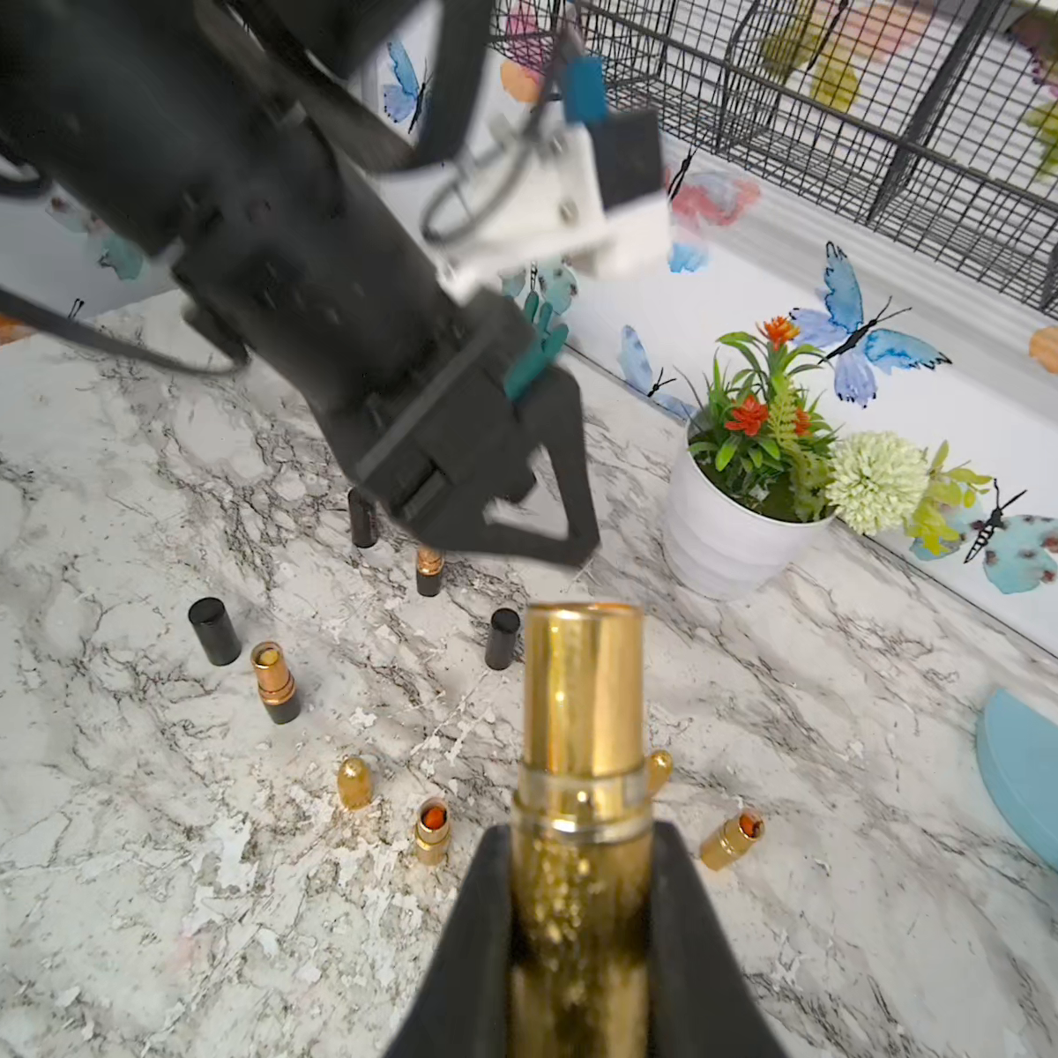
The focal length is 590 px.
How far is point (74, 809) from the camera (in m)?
0.318
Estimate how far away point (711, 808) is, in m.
0.390
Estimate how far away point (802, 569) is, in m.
0.545
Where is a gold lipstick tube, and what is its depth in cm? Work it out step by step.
Location: (580, 802)
Edge pixels: (513, 829), (652, 832)
Size in the image = sqrt((652 - 513)^2 + (832 - 829)^2) = 139 px
Real size ≈ 1.9 cm
Depth = focal length * real size / size in the image = 590 * 1.9 / 139 = 8.1 cm
